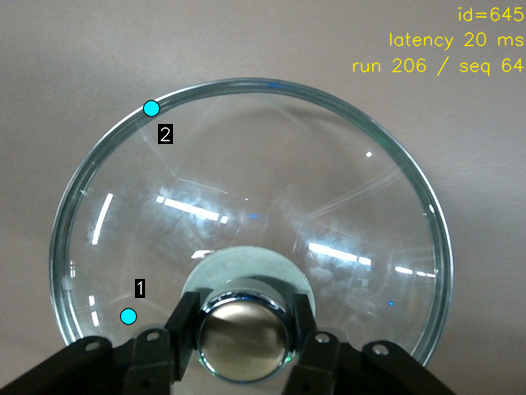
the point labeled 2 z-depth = 0.188 m
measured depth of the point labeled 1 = 0.260 m
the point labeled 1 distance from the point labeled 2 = 0.172 m
